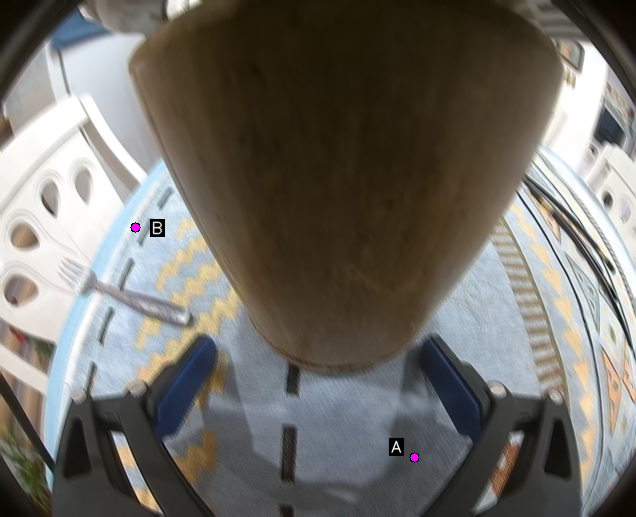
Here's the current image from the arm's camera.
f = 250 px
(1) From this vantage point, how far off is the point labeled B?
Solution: about 16.3 cm
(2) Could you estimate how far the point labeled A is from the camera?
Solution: about 7.7 cm
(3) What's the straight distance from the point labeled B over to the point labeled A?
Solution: about 24.4 cm
